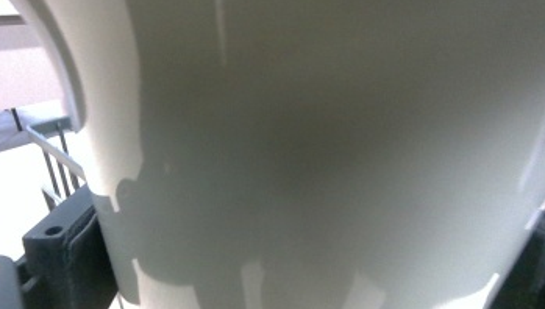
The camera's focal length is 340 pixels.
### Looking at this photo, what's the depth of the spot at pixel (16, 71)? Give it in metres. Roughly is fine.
approx. 1.33 m

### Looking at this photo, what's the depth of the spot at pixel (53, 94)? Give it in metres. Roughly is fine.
approx. 1.48 m

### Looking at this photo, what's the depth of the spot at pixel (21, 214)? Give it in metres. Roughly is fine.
approx. 0.29 m

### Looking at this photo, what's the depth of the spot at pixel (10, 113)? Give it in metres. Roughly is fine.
approx. 2.10 m

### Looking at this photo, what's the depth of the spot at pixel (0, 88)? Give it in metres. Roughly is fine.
approx. 1.32 m

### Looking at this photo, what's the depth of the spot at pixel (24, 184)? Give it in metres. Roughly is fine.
approx. 0.34 m

